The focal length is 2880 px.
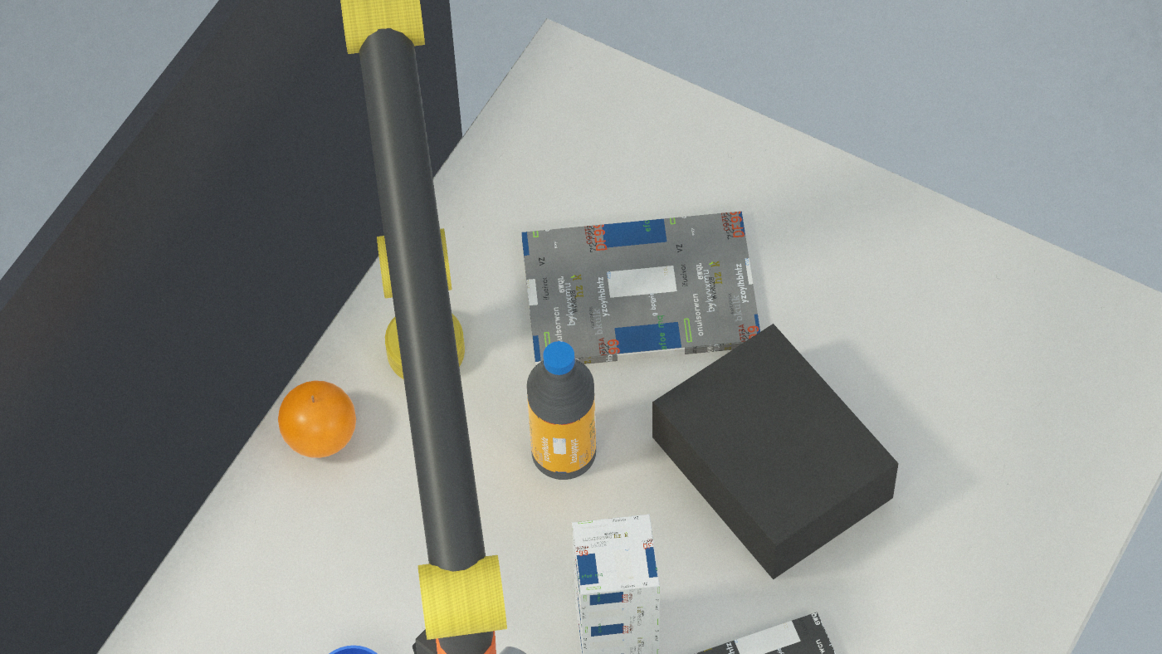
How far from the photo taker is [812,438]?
9.334ft

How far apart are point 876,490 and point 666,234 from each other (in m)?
0.38

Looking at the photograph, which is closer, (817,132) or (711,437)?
(711,437)

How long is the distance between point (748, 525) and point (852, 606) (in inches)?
5.16

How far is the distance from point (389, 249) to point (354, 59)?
744mm

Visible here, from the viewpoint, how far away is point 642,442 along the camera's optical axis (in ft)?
9.62

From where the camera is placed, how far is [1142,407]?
2.94 metres

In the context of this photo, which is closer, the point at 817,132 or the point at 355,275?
the point at 355,275

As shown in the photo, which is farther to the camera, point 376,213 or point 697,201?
point 376,213

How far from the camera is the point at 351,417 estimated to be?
114.04 inches

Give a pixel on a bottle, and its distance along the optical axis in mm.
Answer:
(562, 413), 2795 mm

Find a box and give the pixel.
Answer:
[616, 586]

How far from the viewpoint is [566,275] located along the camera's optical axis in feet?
9.91

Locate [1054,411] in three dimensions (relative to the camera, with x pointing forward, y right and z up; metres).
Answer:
(2.942, 0.484, -0.086)

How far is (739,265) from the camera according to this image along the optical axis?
3.02 m

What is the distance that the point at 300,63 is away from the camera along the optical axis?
3.01 m

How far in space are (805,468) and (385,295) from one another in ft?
1.46

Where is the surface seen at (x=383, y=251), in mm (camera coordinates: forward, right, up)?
(2813, -193, 73)

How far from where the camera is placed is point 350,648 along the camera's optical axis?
2.73 m
